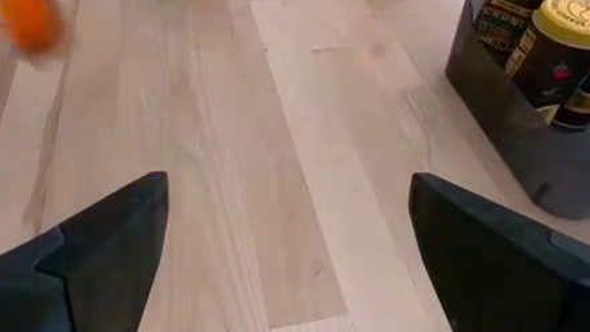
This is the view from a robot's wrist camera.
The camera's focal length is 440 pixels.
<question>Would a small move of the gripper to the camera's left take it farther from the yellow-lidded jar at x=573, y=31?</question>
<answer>yes</answer>
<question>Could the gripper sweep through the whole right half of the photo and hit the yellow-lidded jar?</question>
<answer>yes</answer>
